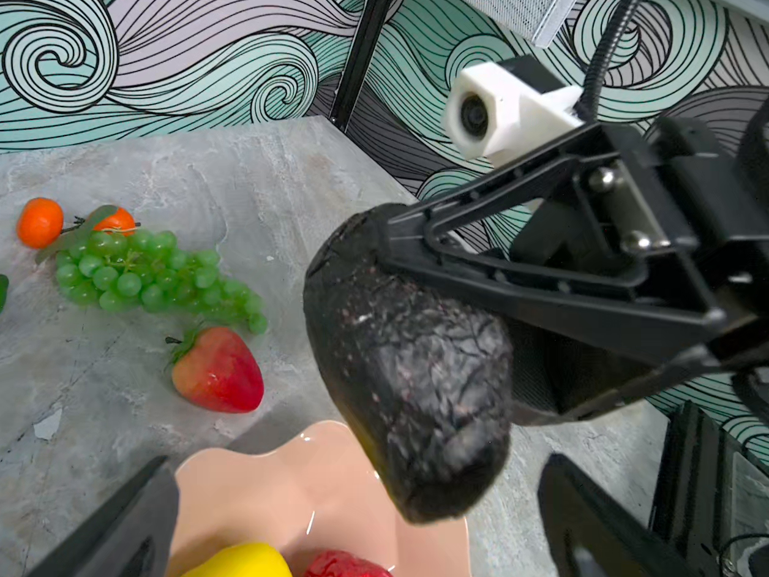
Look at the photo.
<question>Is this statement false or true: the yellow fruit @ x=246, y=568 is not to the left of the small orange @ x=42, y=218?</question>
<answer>true</answer>
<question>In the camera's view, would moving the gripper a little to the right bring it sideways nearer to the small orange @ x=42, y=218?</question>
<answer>no</answer>
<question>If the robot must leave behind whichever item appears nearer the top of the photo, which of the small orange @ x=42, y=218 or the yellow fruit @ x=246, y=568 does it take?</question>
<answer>the yellow fruit</answer>
